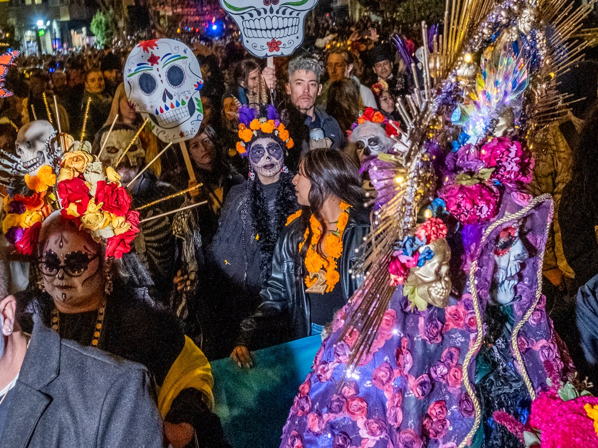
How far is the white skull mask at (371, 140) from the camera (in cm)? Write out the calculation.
Endpoints: (354, 128), (389, 152)
Actual size ≈ 26.7 cm
Size in pixels = √((389 - 354)² + (152 - 128)²) = 42 px
Focal length ≈ 850 px
Depth = focal length · actual size / size in pixels = 850 · 26.7 / 42 = 540.4 cm
